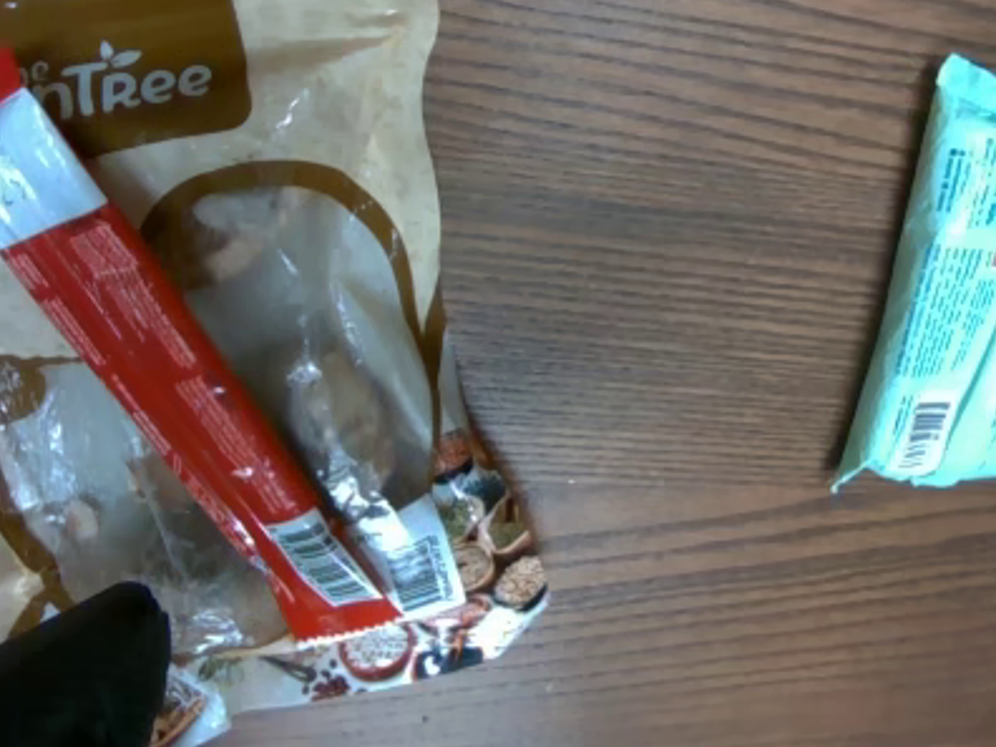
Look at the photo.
Operator: Sorting detections by x ascending, would the snack bag at <212, 13> come before or after an object sitting exactly at the image centre? Return JSON.
Robot: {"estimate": "before"}
Operator: Which edge of the photo, left or right, is the snack bag at <212, 13> nearer to? Return JSON.
Robot: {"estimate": "left"}
